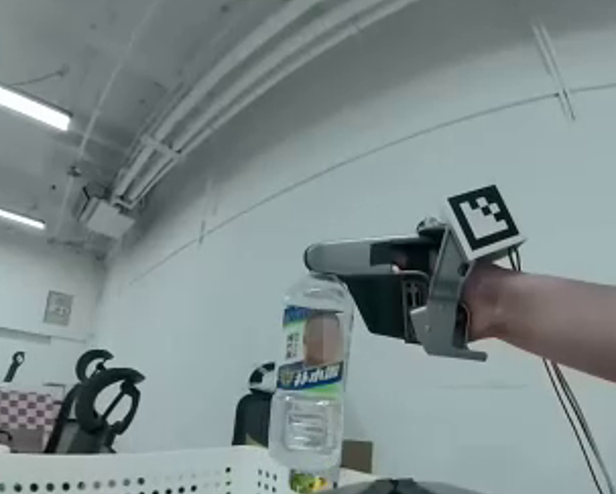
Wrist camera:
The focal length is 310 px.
The range from the camera to the spot at (423, 401) is 88.7 cm.
The spot at (448, 188) sits 115.4 cm from the camera.
The range from the camera to the spot at (415, 326) is 25.1 cm.
From the spot at (535, 135) to the spot at (423, 401) it is 108.4 cm.
Between the spot at (125, 190) and the spot at (263, 127), the one closer to the camera is the spot at (263, 127).
The distance separating the spot at (263, 127) and the spot at (273, 324) is roughly 169.5 cm.
